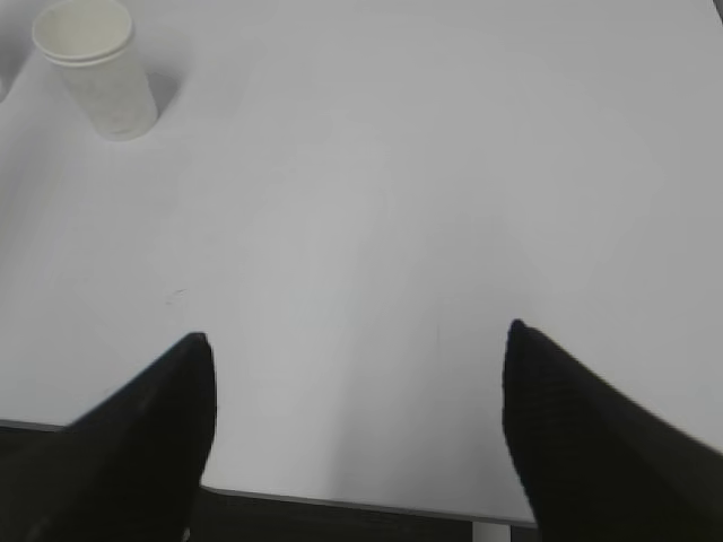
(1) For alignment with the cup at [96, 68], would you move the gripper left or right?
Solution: left
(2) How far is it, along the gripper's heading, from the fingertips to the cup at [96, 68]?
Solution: approx. 32.1 centimeters
